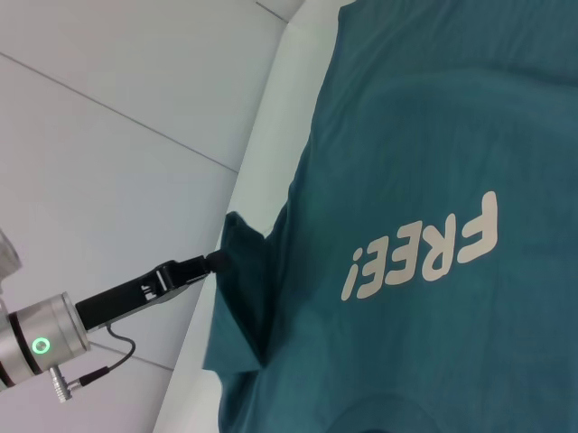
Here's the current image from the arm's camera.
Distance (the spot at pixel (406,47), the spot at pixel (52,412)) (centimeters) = 71
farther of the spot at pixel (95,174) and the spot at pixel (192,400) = spot at pixel (95,174)
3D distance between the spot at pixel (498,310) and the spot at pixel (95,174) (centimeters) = 77
